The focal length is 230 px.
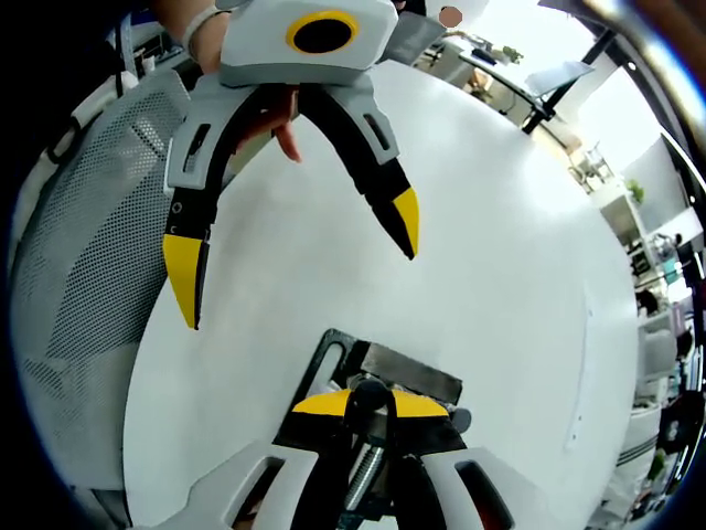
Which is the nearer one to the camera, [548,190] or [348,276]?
[348,276]

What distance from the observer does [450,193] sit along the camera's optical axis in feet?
0.903

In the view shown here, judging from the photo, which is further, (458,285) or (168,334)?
(458,285)

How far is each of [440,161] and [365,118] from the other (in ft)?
0.730

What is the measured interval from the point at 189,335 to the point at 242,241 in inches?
3.93

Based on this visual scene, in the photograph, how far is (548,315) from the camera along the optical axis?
259 mm

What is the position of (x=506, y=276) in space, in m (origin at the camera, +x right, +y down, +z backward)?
(0.181, -0.004, -0.256)

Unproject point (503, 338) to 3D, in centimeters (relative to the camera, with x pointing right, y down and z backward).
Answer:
(16.1, 6.7, -22.8)

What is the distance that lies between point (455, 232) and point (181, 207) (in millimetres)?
260

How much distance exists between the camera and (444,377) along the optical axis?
157mm

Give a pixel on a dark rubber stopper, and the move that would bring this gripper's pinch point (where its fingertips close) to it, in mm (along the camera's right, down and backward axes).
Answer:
(370,395), offset (0, -2, 15)

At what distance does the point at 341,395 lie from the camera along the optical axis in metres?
0.095

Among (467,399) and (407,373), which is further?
(467,399)

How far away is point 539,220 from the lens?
0.321 metres

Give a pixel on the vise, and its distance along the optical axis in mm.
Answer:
(397, 374), 149 mm

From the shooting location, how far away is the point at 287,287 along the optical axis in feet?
0.636

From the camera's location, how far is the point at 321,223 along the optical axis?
220 mm

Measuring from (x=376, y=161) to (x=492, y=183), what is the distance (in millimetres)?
282

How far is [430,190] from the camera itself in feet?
0.877
